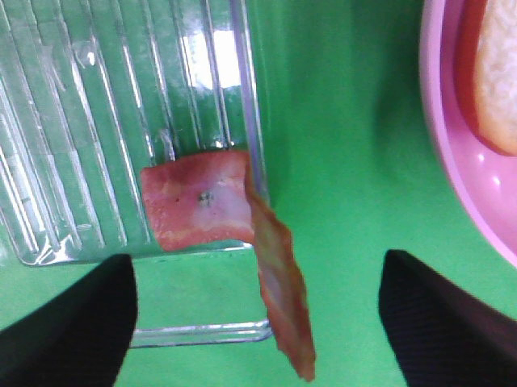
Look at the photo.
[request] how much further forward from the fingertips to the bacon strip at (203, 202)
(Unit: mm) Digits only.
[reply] 56
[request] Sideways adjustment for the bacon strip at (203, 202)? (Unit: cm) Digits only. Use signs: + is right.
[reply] -2.2
